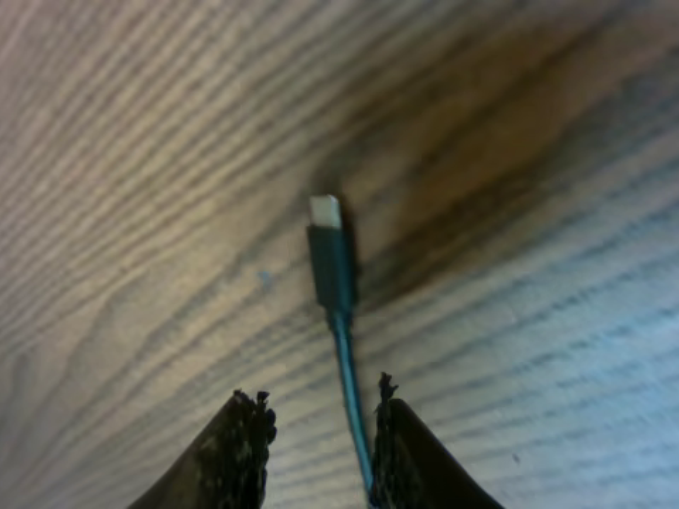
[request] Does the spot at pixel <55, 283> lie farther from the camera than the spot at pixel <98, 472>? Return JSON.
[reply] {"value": false}
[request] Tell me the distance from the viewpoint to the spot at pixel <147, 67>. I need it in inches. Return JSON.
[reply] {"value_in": 4.5}
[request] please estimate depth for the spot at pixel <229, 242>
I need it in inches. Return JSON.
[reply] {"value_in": 5.1}
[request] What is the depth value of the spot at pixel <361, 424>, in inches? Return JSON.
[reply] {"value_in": 5.3}
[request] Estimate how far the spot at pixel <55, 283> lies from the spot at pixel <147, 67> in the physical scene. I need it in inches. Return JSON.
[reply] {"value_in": 3.8}
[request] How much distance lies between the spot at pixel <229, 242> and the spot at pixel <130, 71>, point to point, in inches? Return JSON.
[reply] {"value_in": 2.0}
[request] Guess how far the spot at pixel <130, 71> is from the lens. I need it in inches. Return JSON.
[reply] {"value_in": 4.6}
